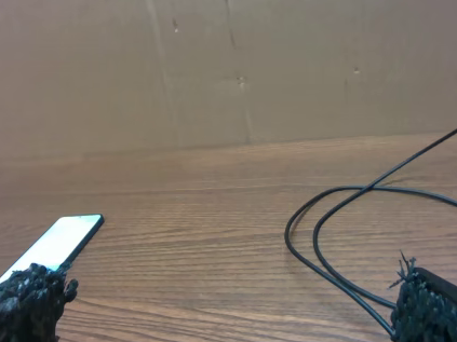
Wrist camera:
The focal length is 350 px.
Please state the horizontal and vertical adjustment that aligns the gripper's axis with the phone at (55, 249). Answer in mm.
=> 228 millimetres left, 221 millimetres down.
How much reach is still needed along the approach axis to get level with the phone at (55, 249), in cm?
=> 28.0 centimetres.
